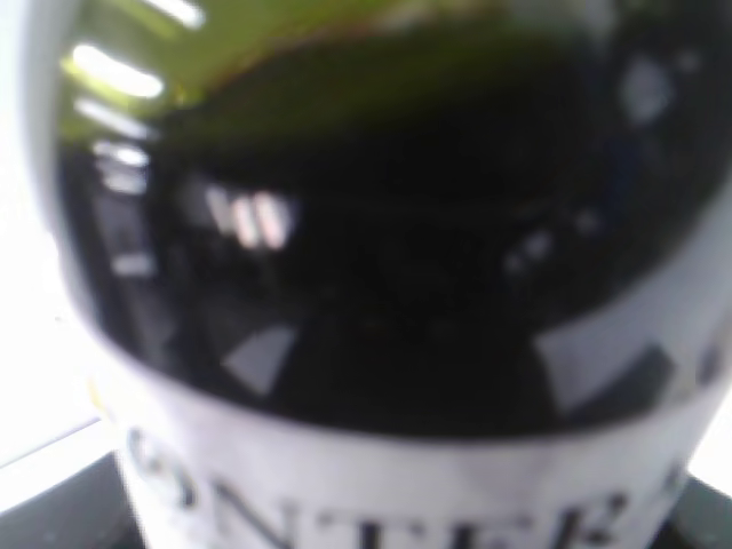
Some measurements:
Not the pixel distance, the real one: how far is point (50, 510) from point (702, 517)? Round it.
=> 8 centimetres
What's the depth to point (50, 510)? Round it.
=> 7 centimetres
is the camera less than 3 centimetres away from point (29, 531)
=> No
